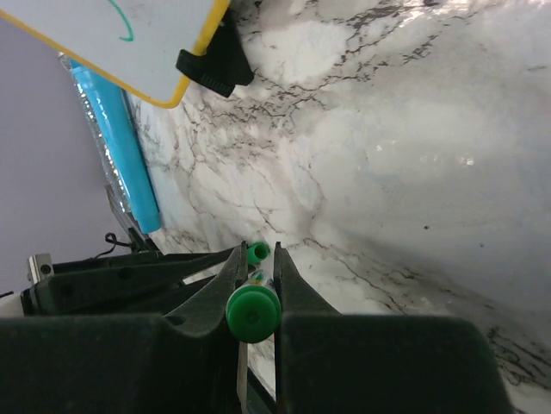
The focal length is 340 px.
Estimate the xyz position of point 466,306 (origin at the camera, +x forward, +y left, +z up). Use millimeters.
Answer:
(119, -67, -35)

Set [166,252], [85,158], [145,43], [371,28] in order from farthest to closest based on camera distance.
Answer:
[85,158] > [166,252] > [145,43] > [371,28]

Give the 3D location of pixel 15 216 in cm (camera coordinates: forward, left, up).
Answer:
(70.4, 55.2, -1.7)

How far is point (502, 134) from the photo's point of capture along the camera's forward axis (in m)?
0.093

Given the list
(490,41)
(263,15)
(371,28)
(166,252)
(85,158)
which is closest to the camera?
(490,41)

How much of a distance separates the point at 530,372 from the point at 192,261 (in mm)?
183

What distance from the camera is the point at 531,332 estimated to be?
0.338 ft

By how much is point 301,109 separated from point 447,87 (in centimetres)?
7.0

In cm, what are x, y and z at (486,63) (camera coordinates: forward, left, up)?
(9.1, -5.7, 4.0)

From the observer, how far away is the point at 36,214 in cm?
72.4

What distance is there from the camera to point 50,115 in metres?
0.669

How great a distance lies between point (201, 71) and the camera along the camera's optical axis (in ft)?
0.543

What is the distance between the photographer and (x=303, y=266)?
199 mm

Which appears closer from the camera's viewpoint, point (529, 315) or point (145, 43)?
point (529, 315)

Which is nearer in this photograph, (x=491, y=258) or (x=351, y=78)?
(x=491, y=258)

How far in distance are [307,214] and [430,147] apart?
0.261ft

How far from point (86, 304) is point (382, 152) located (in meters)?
0.178

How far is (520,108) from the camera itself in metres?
0.088

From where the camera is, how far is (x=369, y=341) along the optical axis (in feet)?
0.108

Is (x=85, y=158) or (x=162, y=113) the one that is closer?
(x=162, y=113)

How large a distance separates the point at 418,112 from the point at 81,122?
766mm

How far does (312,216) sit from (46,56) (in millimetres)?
706

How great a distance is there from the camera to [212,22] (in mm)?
154
